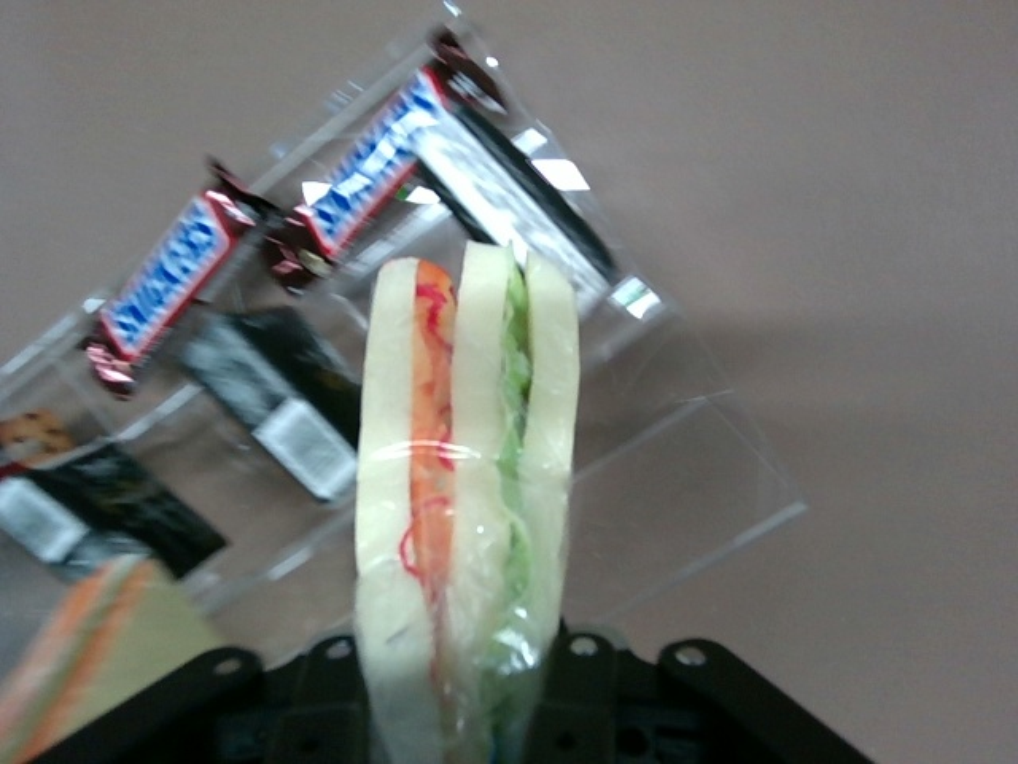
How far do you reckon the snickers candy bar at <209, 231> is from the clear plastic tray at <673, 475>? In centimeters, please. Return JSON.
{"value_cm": 27.3}

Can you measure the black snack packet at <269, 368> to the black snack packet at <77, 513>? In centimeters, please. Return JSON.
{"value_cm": 9.9}

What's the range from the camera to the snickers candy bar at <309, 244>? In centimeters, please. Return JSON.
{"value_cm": 29.9}

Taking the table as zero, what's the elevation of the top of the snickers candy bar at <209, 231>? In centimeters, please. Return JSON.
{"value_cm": 4.7}

